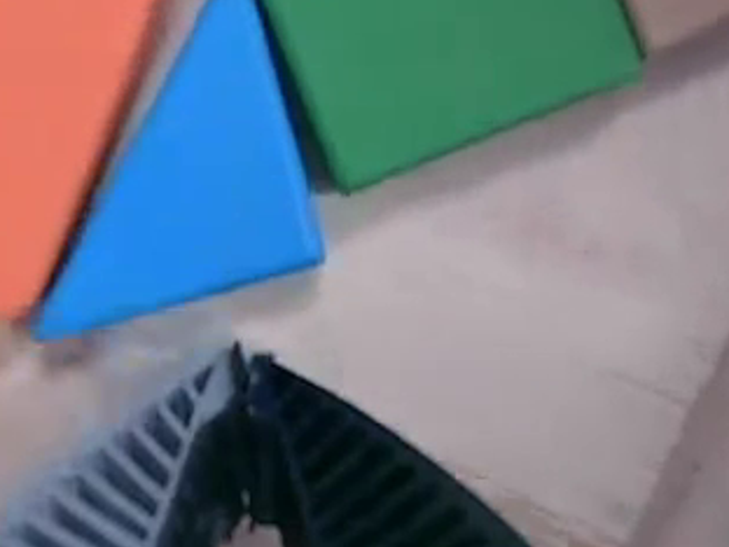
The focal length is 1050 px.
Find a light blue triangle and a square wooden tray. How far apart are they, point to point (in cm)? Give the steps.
Light blue triangle: pixel (204, 211), depth: about 12.8 cm
Square wooden tray: pixel (603, 309), depth: about 13.2 cm
Offset in the image plane: about 5.1 cm
Depth offset = 13.2 - 12.8 = 0.4 cm
Straight-line distance = sqrt(offset in the image plane^2 + depth offset^2) = sqrt(5.1^2 + 0.4^2) = 5.1 cm
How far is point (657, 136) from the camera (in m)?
0.130
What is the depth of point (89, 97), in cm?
12.9
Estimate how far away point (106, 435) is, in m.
0.109
